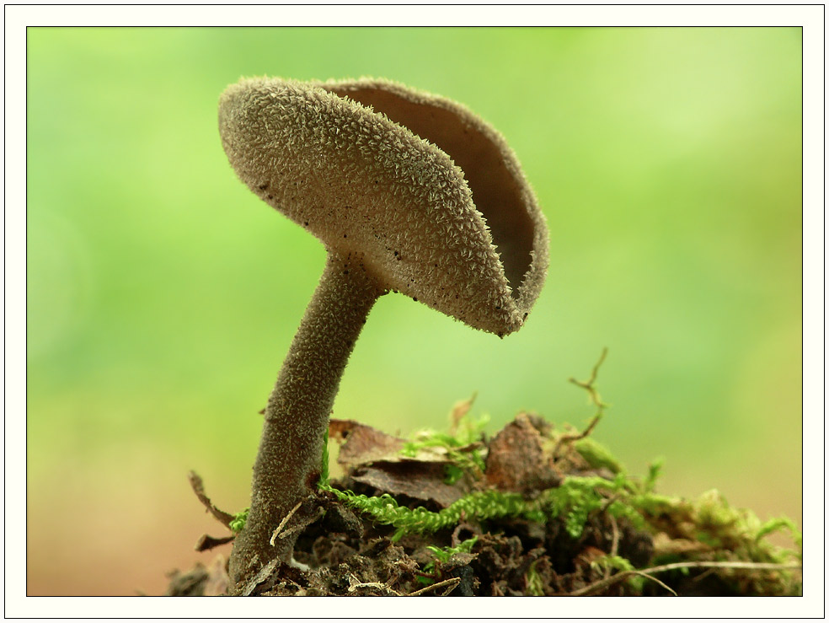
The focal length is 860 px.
Q: distance from camera to the twig located at (677, 566)?
A: 8.0 cm
Q: what depth is the mushroom stem located at (303, 409) at
A: 7.0 cm
Q: Give an estimate of the distance between pixel (371, 525) and pixel (492, 168).
A: 3.4 cm
